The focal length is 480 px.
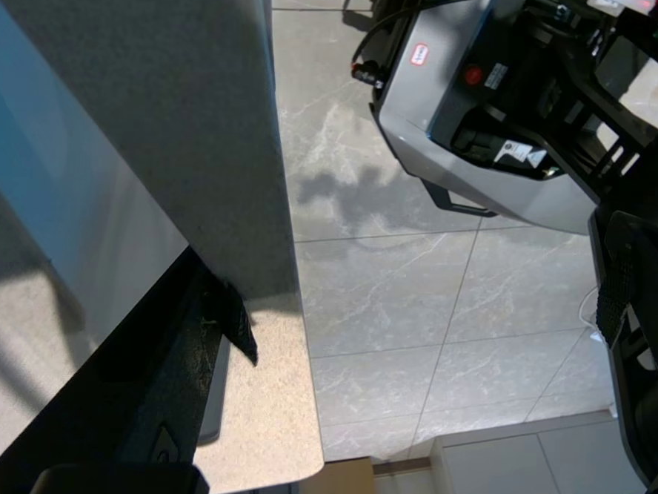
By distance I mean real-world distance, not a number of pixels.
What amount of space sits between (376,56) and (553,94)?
295mm

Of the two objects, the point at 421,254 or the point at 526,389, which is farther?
the point at 526,389

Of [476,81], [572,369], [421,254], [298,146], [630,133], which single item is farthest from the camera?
[572,369]

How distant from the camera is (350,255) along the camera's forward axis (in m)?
1.306

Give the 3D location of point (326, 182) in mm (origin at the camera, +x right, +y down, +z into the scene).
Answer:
(-3, -152, 1123)

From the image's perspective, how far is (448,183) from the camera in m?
0.839

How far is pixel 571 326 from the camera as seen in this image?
161.2 centimetres

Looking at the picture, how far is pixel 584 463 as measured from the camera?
6.855 ft

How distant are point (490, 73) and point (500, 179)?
0.212 metres

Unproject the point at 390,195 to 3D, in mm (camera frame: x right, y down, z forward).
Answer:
(153, -126, 1155)

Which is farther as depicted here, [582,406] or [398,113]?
[582,406]

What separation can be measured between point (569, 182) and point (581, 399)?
1.619 metres

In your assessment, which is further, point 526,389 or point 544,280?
point 526,389

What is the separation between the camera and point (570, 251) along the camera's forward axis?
1319 mm

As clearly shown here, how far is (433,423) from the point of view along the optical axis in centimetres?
217.6

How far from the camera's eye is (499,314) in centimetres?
153.7

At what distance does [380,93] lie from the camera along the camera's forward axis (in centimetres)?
73.5

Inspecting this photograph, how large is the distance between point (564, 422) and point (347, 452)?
1086 mm

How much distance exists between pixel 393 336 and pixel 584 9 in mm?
1140

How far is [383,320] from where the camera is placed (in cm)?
154.0

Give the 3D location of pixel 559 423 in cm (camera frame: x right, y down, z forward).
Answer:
(112.6, 86.4, 221.1)

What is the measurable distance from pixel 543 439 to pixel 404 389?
85.4 cm

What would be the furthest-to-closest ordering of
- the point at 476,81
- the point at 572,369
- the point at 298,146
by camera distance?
the point at 572,369 > the point at 298,146 > the point at 476,81
